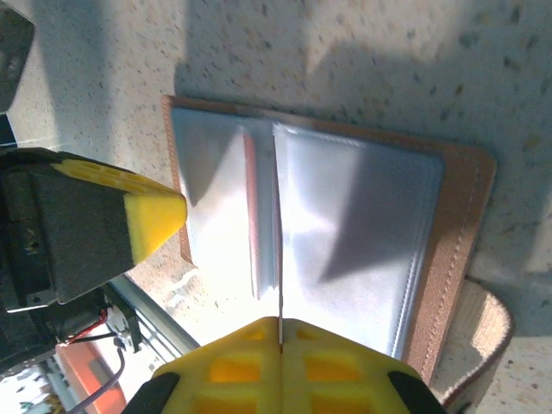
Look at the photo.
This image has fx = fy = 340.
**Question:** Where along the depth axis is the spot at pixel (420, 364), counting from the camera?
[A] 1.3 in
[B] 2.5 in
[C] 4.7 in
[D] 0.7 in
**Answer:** C

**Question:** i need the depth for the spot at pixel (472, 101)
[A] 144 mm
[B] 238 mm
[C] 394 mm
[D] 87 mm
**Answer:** D

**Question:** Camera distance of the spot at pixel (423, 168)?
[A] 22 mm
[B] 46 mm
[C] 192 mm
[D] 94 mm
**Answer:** D

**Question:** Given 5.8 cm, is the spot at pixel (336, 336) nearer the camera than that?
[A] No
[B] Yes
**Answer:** A

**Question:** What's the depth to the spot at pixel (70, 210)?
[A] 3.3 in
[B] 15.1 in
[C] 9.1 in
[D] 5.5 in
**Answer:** D

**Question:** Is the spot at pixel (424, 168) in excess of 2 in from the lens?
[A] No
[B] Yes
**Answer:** B

